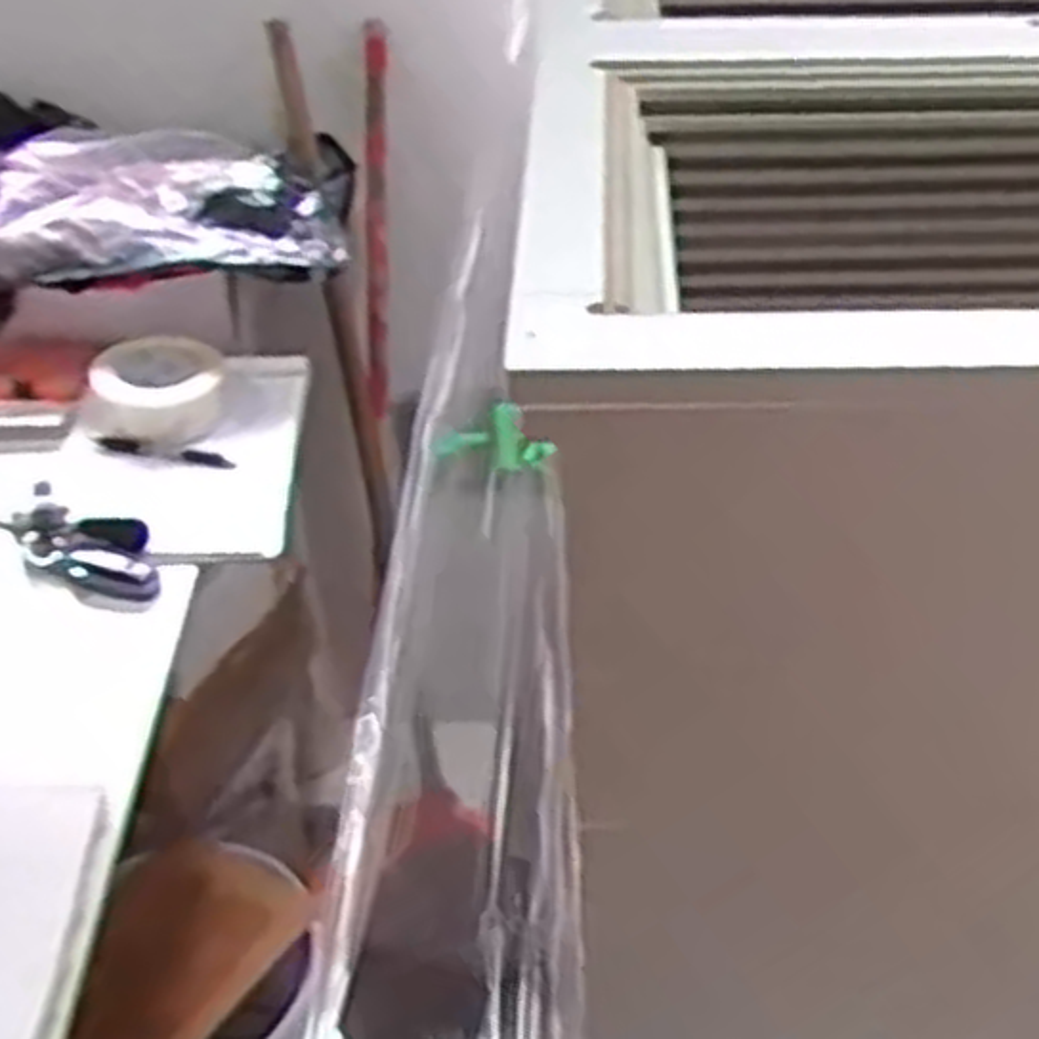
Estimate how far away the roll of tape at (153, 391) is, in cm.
140.4
